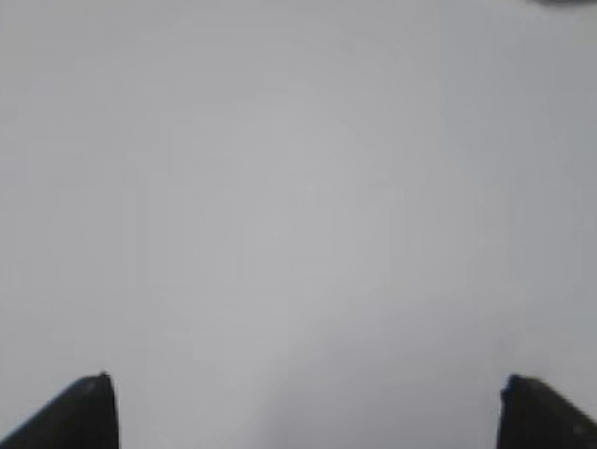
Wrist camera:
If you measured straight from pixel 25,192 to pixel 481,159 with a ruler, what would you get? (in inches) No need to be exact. around 8 inches
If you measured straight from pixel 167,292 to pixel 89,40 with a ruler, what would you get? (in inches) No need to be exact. around 5 inches
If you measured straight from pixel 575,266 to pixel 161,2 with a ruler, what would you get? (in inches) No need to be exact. around 9 inches
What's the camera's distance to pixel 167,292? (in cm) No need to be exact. around 32 centimeters
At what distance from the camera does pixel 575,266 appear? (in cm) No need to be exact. around 31 centimeters
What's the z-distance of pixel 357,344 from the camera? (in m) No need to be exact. around 0.31 meters
